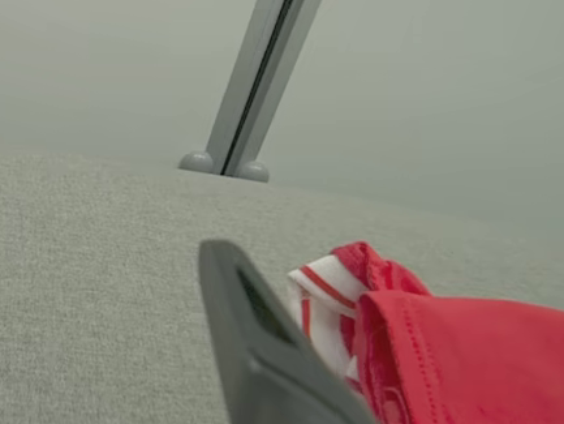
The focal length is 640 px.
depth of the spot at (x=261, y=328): 4 inches
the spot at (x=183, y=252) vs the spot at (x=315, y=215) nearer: the spot at (x=183, y=252)
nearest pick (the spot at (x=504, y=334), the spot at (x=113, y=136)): the spot at (x=504, y=334)
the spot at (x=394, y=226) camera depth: 18 inches
